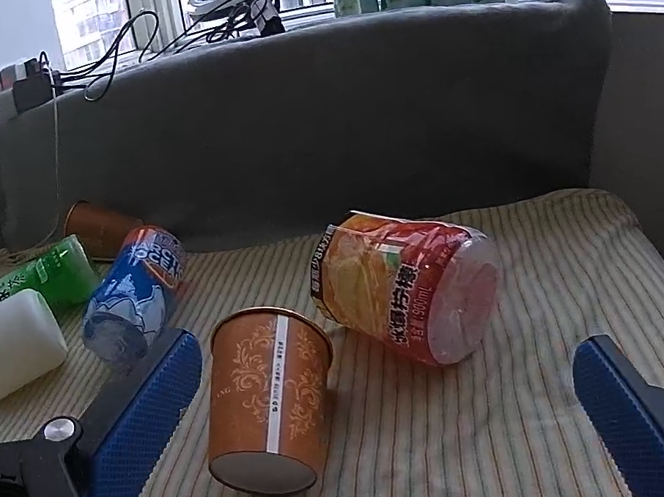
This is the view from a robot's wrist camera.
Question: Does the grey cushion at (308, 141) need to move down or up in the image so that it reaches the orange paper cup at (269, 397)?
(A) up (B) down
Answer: B

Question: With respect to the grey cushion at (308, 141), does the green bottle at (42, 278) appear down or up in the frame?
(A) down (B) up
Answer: A

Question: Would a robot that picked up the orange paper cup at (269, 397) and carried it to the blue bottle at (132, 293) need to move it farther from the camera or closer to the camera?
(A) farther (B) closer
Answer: A

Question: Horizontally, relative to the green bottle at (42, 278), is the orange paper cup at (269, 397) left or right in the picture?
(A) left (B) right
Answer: B

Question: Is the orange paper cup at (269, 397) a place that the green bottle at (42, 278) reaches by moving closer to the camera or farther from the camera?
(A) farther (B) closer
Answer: B

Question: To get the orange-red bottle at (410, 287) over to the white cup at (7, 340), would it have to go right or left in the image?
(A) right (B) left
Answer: B

